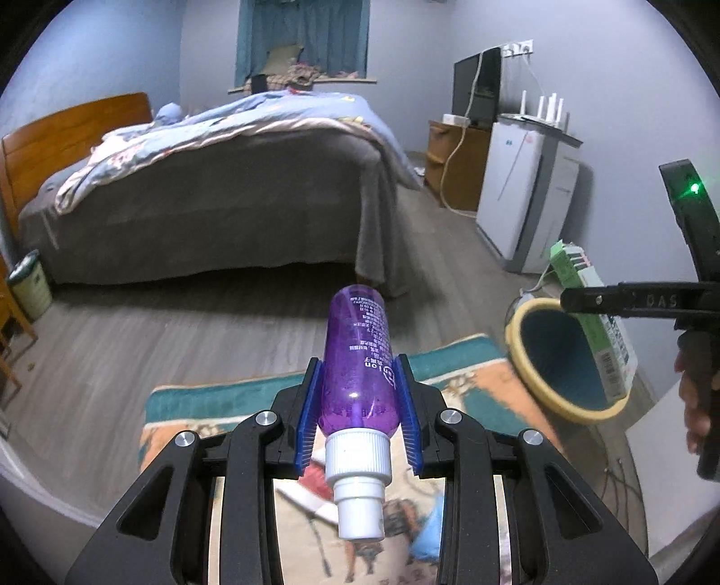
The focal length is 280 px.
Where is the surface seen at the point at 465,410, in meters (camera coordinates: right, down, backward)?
(0.127, 0.138, -0.302)

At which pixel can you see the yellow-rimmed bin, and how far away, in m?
(531, 315), 0.423 m

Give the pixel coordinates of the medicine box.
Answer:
(608, 342)

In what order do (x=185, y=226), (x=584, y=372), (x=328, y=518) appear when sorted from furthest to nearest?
(x=185, y=226)
(x=584, y=372)
(x=328, y=518)

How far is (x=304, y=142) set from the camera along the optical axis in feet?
1.834

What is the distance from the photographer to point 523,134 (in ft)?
2.441

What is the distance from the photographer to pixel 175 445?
0.188 feet

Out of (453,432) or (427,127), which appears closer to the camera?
(453,432)

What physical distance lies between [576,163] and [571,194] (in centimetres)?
12.6

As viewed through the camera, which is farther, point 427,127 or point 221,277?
point 427,127

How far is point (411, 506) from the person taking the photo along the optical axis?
0.220m

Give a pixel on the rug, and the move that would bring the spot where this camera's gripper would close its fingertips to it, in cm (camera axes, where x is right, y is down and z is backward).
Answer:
[455, 360], offset (12.8, 5.1, -22.4)

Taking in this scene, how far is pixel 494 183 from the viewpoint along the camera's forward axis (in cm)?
101.8

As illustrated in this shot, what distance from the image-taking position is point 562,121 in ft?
2.506

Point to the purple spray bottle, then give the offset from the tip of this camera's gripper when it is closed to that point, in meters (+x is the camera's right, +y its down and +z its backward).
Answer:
(359, 360), offset (0.000, -0.010, 0.024)

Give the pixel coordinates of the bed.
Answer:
[216,180]

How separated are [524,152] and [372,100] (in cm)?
232.4

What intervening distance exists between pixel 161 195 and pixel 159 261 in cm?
22.3

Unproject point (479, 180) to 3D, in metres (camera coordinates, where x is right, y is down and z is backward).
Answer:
(0.672, -0.660, -1.366)

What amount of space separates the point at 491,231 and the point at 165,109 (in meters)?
2.062

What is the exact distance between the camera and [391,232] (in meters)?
0.685

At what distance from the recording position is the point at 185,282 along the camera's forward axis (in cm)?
85.6
